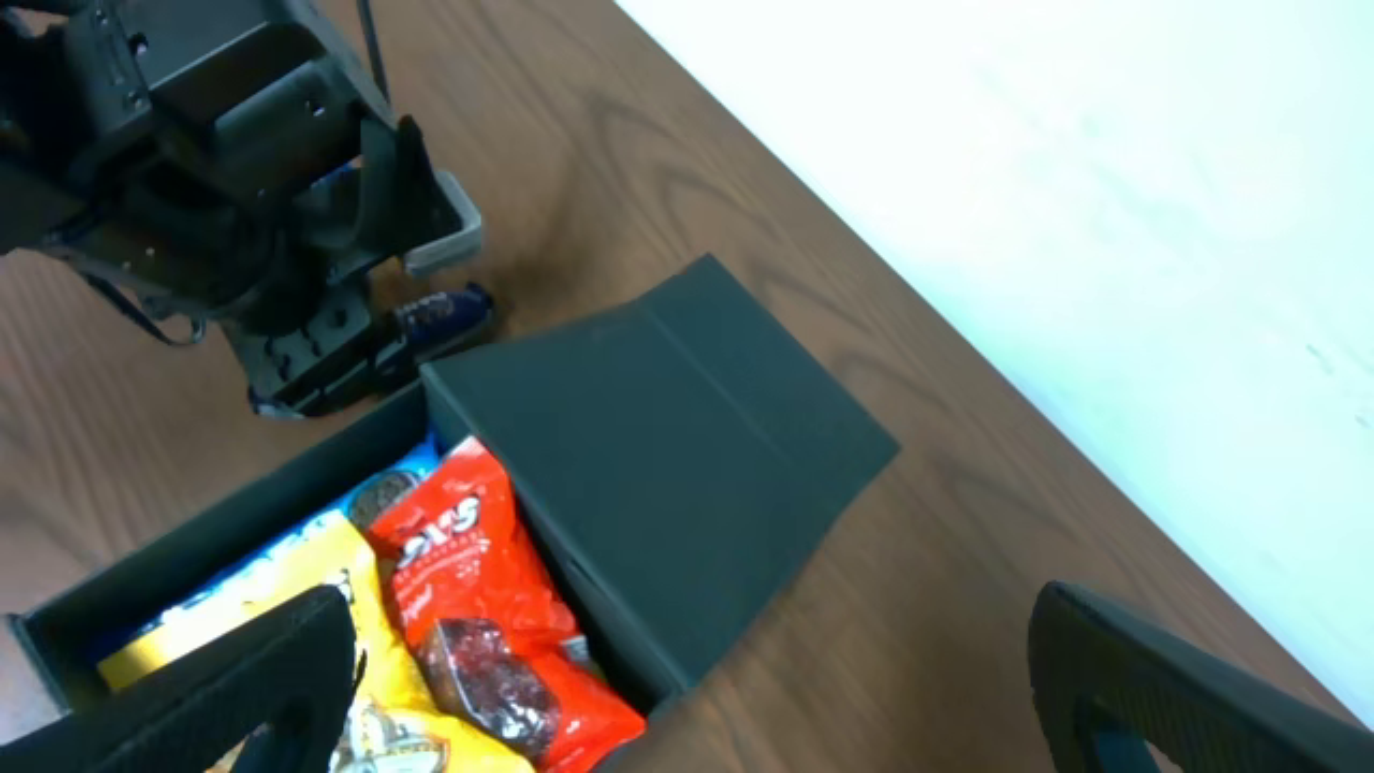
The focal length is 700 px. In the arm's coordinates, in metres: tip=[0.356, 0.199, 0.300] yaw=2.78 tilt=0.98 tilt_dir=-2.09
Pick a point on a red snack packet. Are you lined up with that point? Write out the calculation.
Red snack packet: pixel (488, 623)
Spot straight below the gripper: (555, 744)
Gap right in the image ≈ -0.035 m
Gap up in the image ≈ 0.049 m
Image right, in the arm's axes = (cos(yaw), sin(yaw)) = (cos(2.78), sin(2.78)) = (-0.935, 0.354)
Image up, in the arm's axes = (-sin(yaw), cos(yaw)) = (-0.354, -0.935)
Move = gap right × image right + gap up × image up = -0.035 × (-0.935, 0.354) + 0.049 × (-0.354, -0.935) = (0.015, -0.058) m
Goal = tip + move = (0.356, 0.199) + (0.015, -0.058) = (0.371, 0.141) m
Length of the move = √(0.015² + (-0.058)²) = 0.060 m
Lined up (within 0.02 m)? 0.060 ≥ 0.02, so no
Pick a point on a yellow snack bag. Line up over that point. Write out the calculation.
Yellow snack bag: pixel (402, 737)
Spot straight below the gripper: (555, 744)
Gap right in the image ≈ -0.062 m
Gap up in the image ≈ 0.001 m
Image right, in the arm's axes = (cos(yaw), sin(yaw)) = (cos(2.78), sin(2.78)) = (-0.935, 0.354)
Image up, in the arm's axes = (-sin(yaw), cos(yaw)) = (-0.354, -0.935)
Move = gap right × image right + gap up × image up = -0.062 × (-0.935, 0.354) + 0.001 × (-0.354, -0.935) = (0.058, -0.023) m
Goal = tip + move = (0.356, 0.199) + (0.058, -0.023) = (0.414, 0.176) m
Length of the move = √(0.058² + (-0.023)²) = 0.062 m
Lined up before the move (within 0.02 m)? 0.062 ≥ 0.02, so no
